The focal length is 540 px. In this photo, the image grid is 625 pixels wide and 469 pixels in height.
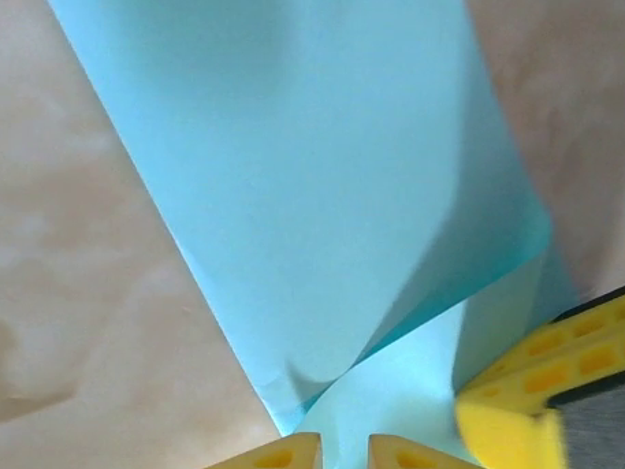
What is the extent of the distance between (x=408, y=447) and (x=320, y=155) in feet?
0.244

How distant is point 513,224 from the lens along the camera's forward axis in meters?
0.153

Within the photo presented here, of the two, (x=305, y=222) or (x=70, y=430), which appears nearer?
(x=70, y=430)

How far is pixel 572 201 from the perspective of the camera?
16.2cm

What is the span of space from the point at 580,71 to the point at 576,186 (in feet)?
0.119

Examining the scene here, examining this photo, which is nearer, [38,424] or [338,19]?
[38,424]

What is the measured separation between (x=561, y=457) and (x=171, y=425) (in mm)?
83

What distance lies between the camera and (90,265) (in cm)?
11.3

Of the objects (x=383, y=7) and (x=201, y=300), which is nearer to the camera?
(x=201, y=300)

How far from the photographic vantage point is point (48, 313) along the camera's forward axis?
0.110 meters

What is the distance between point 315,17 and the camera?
0.134 meters

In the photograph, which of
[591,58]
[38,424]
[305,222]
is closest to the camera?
[38,424]

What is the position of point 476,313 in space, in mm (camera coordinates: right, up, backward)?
(46, -22, -147)

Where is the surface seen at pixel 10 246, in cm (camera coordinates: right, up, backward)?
(-5.9, -0.3, -10.8)

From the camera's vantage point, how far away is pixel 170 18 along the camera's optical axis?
0.122 m

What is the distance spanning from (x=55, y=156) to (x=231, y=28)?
4.8 centimetres

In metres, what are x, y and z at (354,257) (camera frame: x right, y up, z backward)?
(0.011, -0.006, -0.135)

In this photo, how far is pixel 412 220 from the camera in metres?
0.141

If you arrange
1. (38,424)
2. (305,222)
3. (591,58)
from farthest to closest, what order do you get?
(591,58) > (305,222) > (38,424)

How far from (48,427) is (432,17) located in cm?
13.6

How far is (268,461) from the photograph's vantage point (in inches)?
3.14

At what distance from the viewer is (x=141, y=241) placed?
117 mm

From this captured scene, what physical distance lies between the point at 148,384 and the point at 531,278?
0.357 feet
